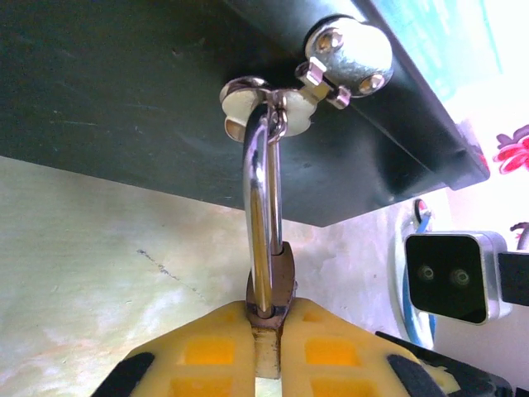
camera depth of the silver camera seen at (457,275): 157 millimetres
